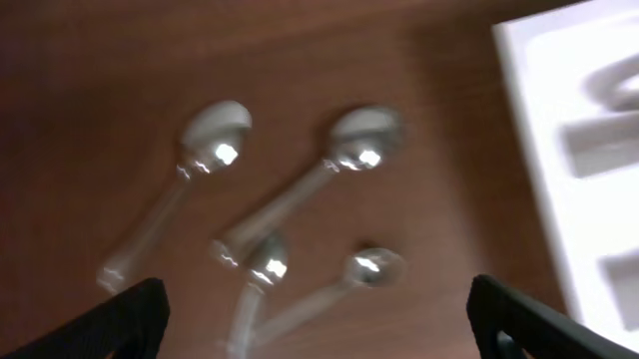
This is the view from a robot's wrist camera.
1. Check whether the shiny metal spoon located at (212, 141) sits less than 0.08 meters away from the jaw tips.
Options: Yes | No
No
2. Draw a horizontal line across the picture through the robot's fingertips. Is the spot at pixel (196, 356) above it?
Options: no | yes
no
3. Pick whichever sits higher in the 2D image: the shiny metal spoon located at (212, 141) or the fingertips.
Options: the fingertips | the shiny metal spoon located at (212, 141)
the shiny metal spoon located at (212, 141)
